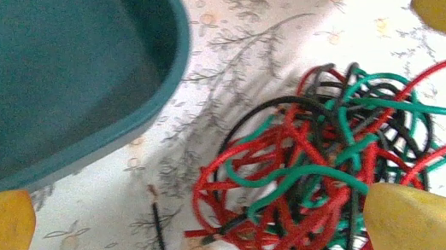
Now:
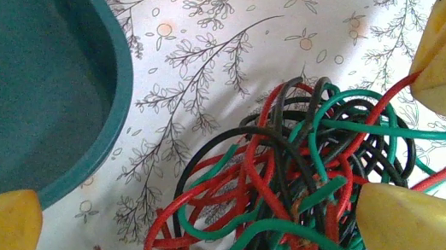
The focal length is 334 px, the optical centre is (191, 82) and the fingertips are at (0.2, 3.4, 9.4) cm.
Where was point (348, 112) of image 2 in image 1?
[375, 93]
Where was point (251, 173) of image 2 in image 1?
[291, 132]
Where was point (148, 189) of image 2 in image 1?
[188, 153]
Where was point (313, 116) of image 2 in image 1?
[344, 93]
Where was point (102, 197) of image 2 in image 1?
[147, 156]
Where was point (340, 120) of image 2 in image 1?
[369, 98]
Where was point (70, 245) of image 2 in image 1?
[118, 194]
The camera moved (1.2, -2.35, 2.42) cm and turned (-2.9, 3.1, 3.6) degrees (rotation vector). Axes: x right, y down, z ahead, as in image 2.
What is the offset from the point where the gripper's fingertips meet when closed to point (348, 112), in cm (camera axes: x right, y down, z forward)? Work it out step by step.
In image 1: (375, 93)
Lens distortion: small
Without the rotation = (375, 93) rotated by (2.9, -3.1, -3.6) degrees = (352, 65)
Disparity in y = 65 − 112 = -47 px
Pixels from centre = 65 − 82 = -17 px
Depth = (focal length × move down − pixels from centre × move ahead) / disparity = (334 × (-2.35) − (-17) × 2.42) / (-47) = (-784.9 − (-41.14)) / (-47) = -743.76 / (-47) = 15.8 cm
Right of the camera = (x − centre x) × depth / focal length = (348 − 191) × 15.8 / 334 = 7.4 cm
Down from the camera = (y − centre y) × depth / focal length = (112 − 82) × 15.8 / 334 = 1.4 cm
Offset = (right, down, depth) − fingertips = (7.4, 1.4, 15.8) − (0.2, 3.4, 9.4) = (7.2, -2.0, 6.4) cm
Would the fingertips close on that exact spot? no
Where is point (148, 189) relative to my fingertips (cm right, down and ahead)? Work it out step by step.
In image 1: (188, 153)
Lens distortion: small
Without the rotation = (188, 153) rotated by (2.9, -3.1, -3.6) degrees = (174, 136)
Disparity in y = 136 − 189 = -53 px
Pixels from centre = 136 − 82 = 54 px
Depth = (focal length × move down − pixels from centre × move ahead) / disparity = (334 × (-2.35) − 54 × 2.42) / (-53) = (-784.9 − 130.68) / (-53) = -915.58 / (-53) = 17.3 cm
Right of the camera = (x − centre x) × depth / focal length = (148 − 191) × 17.3 / 334 = -2.2 cm
Down from the camera = (y − centre y) × depth / focal length = (189 − 82) × 17.3 / 334 = 5.5 cm
Offset = (right, down, depth) − fingertips = (-2.2, 5.5, 17.3) − (0.2, 3.4, 9.4) = (-2.4, 2.1, 7.9) cm
Would the fingertips close on that exact spot? no
